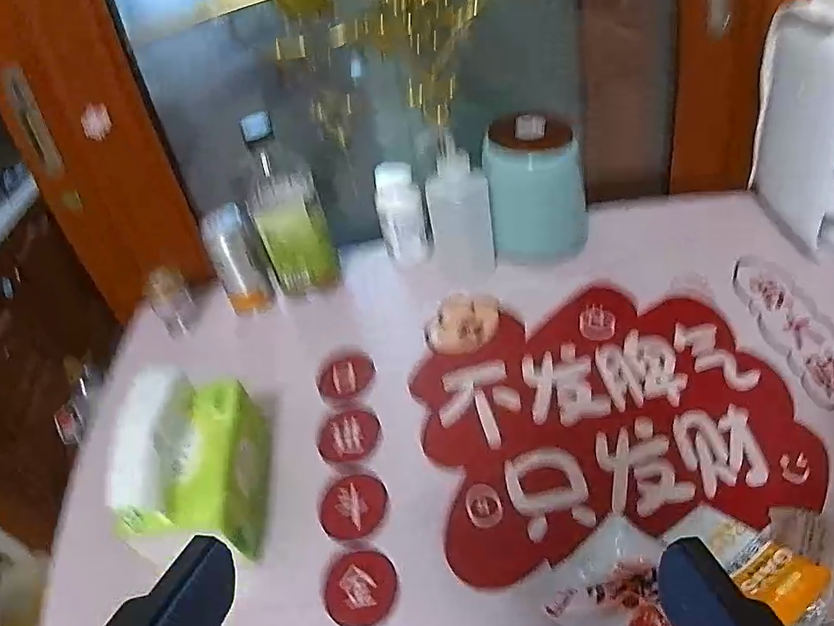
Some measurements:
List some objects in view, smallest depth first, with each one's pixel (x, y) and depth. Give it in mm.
green tissue pack: [185, 456]; 360 mm
teal canister: [532, 164]; 470 mm
white squeeze bottle: [457, 194]; 485 mm
clear bottle with green label: [286, 210]; 488 mm
silver can: [233, 246]; 506 mm
white squeeze bottle: [399, 202]; 518 mm
small glass jar: [169, 296]; 545 mm

